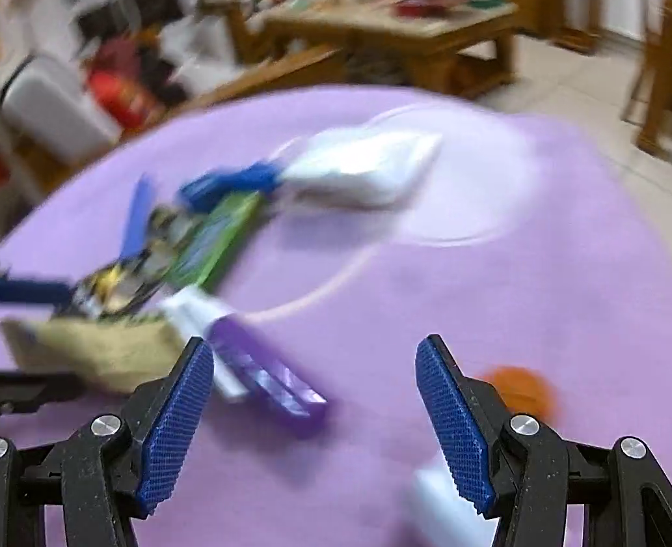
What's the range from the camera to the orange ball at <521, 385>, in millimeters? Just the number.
152
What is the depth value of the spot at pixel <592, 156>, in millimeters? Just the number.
290
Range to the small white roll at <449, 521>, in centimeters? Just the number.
11.3
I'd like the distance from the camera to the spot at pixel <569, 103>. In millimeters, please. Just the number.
1744
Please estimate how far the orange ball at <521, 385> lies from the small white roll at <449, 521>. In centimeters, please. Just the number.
6.6
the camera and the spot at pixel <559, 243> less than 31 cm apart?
yes
